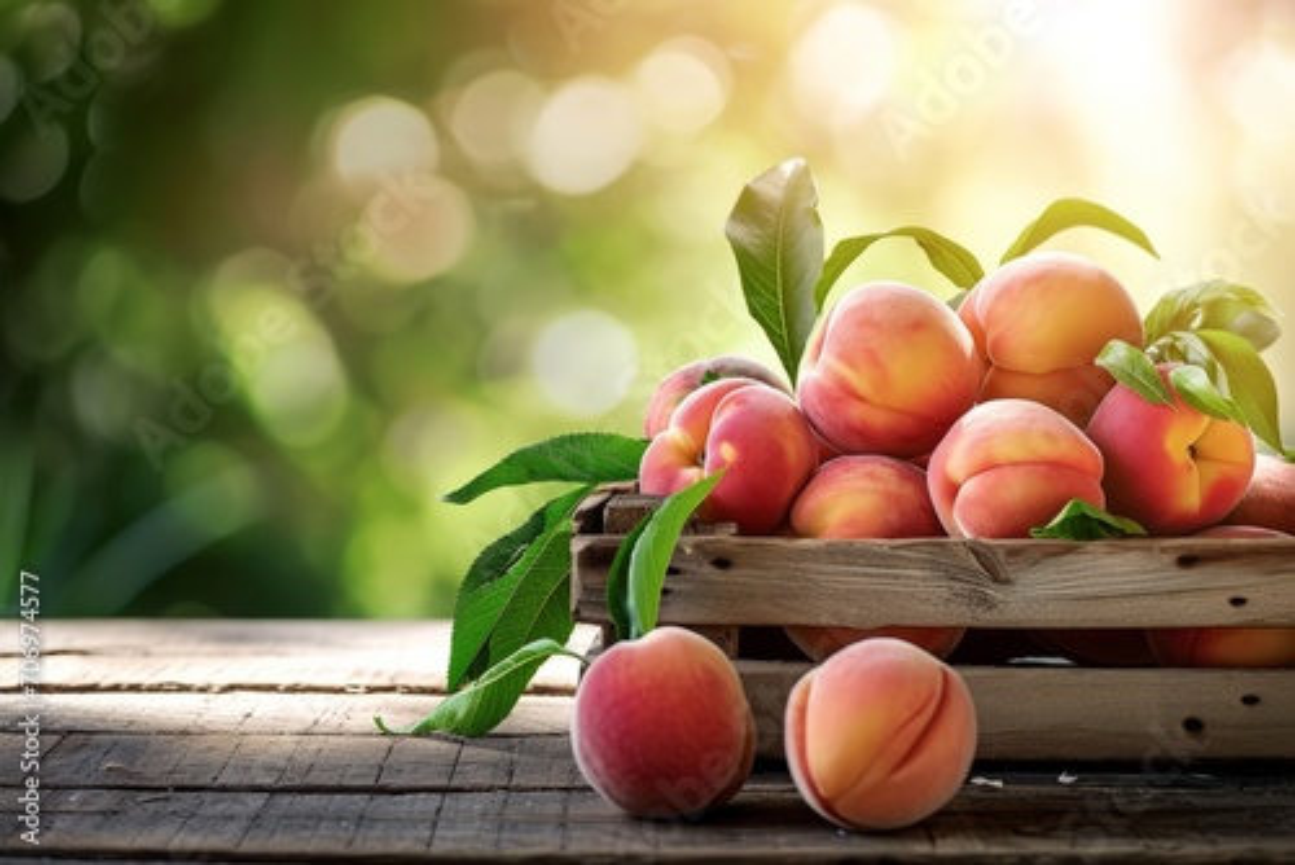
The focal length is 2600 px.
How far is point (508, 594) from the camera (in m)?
1.092
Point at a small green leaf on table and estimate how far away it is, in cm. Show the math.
Pixel: (488, 695)
Endpoints: (389, 734), (565, 648)
Size in pixels = √((565 - 389)² + (734 - 648)²) = 196 px
Actual size ≈ 7.8 cm
Depth = focal length × actual size / size in pixels = 2600 × 7.8 / 196 = 103.5 cm
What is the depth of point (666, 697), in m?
0.931
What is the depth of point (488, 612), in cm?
108.9
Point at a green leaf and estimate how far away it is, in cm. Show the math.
Pixel: (780, 255)
Endpoints: (775, 167), (793, 384)
Size in pixels = √((793 - 775)² + (384 - 167)²) = 218 px
Actual size ≈ 9.5 cm
Depth = focal length × actual size / size in pixels = 2600 × 9.5 / 218 = 113.3 cm
